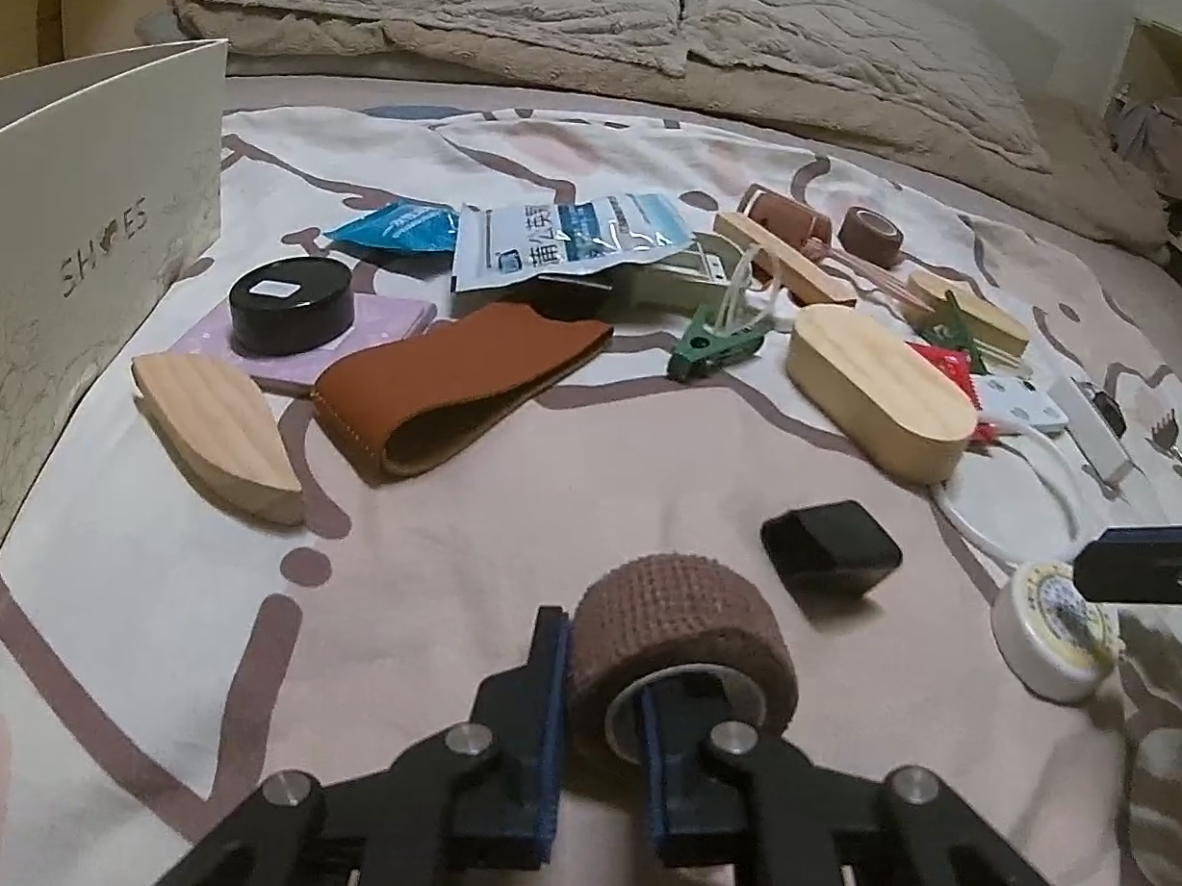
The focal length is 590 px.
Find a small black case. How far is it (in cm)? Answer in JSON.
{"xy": [832, 552], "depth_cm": 13.9}
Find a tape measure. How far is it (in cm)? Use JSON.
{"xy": [1047, 636], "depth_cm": 13.6}
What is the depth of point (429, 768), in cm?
7.2
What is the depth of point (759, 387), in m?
0.204
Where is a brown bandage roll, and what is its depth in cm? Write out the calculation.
Pixel: (678, 616)
Edge pixels: (570, 668), (779, 633)
Span in pixels = sqrt((779 - 570)^2 + (668 - 633)^2) = 212 px
Real span ≈ 3.6 cm
Distance from the camera = focal length * real span / span in pixels = 590 * 3.6 / 212 = 10.0 cm
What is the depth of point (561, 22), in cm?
55.6
